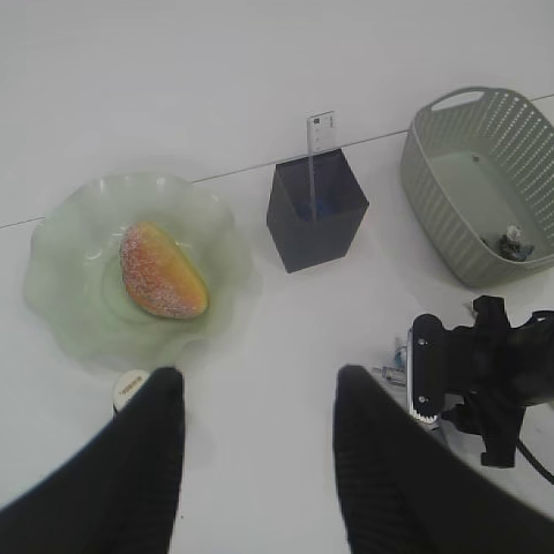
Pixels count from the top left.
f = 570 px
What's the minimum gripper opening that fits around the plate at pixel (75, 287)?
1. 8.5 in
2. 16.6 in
1
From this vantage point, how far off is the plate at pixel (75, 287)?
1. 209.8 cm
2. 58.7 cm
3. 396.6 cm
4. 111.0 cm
2
